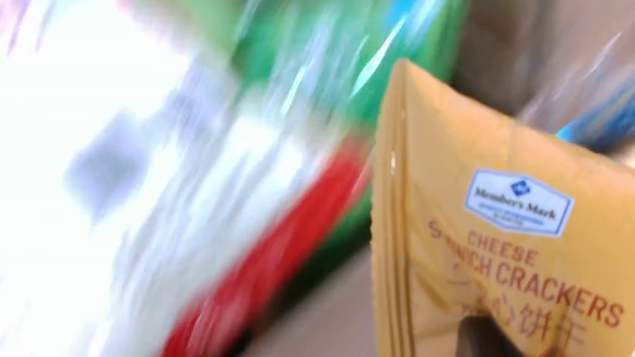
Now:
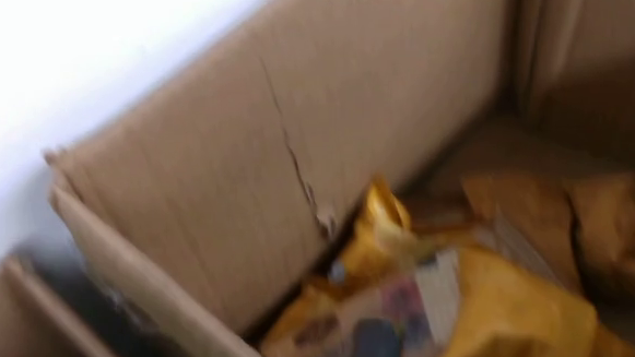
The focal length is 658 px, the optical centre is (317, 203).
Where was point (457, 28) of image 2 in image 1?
out of view
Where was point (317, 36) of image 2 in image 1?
out of view
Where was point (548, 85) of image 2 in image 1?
out of view
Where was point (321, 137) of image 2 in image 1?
out of view
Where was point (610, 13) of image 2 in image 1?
out of view
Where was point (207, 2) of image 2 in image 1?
out of view
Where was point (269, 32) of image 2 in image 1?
out of view
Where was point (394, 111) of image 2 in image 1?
out of view
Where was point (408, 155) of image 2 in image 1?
out of view
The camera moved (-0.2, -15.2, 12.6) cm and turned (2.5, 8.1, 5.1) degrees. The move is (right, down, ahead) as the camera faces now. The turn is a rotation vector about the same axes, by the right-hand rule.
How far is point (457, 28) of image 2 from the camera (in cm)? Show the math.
Match in image 1: out of view, so can't triangulate
Depth by eye ≈ 31.4 cm
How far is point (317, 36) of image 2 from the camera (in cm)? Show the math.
Match in image 1: out of view, so can't triangulate
Depth by eye ≈ 24.1 cm
